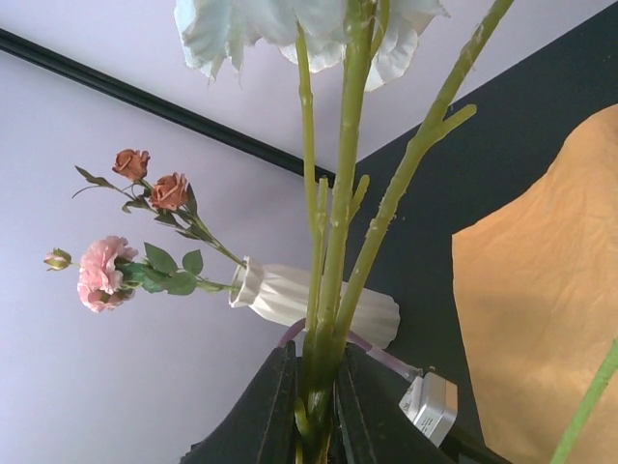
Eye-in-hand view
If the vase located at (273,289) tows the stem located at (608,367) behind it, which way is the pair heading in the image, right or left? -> left
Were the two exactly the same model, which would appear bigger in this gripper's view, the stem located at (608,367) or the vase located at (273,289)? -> the stem
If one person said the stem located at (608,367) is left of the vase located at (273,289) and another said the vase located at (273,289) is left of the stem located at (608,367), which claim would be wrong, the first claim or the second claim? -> the first claim
